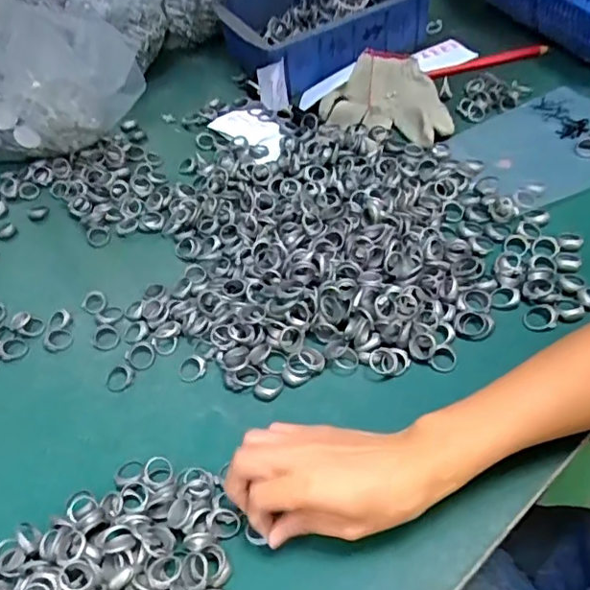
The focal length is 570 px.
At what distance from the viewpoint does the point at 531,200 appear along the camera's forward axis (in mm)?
550

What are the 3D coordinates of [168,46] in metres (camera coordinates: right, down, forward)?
(-0.194, -0.375, 0.896)

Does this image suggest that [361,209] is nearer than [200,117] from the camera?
Yes

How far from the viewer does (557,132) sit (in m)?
0.626

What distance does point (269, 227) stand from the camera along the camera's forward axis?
0.543 m

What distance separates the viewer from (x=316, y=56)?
0.719 meters

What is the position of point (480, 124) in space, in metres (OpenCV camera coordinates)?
(0.202, -0.184, 0.645)

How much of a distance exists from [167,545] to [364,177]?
1.317 feet

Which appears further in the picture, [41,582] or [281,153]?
[281,153]

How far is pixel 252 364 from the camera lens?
0.453 m

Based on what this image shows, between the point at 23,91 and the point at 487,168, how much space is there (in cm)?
52.2

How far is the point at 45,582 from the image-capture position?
0.335 meters

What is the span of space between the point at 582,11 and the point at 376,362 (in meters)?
0.502

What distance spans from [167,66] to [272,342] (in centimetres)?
56.2

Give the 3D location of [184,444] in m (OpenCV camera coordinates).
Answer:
(-0.084, 0.114, 0.419)

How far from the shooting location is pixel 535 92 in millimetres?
676

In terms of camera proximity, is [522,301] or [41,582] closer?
[41,582]

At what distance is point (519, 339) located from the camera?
1.480 ft

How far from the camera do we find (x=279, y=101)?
0.711 metres

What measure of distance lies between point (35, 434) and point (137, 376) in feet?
0.304

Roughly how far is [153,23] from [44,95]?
0.262 meters

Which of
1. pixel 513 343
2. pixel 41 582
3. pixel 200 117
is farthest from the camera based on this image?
pixel 200 117

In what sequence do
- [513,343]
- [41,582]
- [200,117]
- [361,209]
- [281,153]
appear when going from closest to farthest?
[41,582] < [513,343] < [361,209] < [281,153] < [200,117]
